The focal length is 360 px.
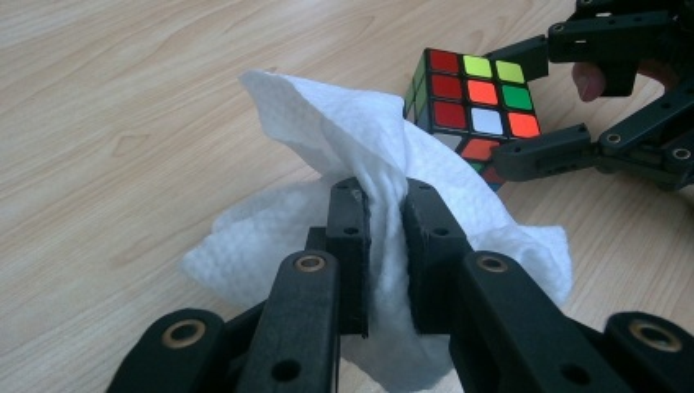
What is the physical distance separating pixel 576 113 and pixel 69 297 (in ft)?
1.087

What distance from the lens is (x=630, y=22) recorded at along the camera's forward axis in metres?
0.170

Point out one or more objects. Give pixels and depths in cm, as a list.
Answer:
- soft tissue (328, 140): 10.5 cm

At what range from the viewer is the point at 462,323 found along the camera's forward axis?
0.071m

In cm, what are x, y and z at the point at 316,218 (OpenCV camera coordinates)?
(-1.0, 0.7, 11.6)

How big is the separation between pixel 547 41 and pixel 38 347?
28.2cm

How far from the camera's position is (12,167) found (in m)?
0.180

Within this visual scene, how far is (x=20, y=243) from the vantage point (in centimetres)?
16.4

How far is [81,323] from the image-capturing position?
15.3 cm

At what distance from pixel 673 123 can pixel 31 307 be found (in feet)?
0.923

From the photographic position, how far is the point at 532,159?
0.162 metres

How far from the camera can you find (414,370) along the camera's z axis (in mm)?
86

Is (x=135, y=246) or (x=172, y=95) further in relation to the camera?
(x=172, y=95)

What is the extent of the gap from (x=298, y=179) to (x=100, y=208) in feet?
0.331

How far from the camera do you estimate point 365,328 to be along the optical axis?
0.273ft

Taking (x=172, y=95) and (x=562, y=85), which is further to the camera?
(x=562, y=85)

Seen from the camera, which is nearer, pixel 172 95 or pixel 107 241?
pixel 107 241

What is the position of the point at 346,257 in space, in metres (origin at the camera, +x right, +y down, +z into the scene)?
(0.000, 0.013, 0.078)
